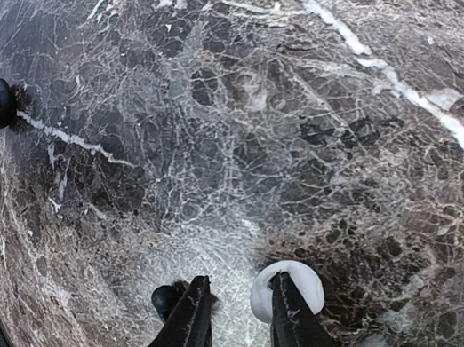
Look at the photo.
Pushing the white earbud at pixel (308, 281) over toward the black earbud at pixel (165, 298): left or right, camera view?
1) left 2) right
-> 1)
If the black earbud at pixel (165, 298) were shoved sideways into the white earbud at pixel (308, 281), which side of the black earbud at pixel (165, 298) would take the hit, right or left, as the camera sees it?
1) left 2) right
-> 2)
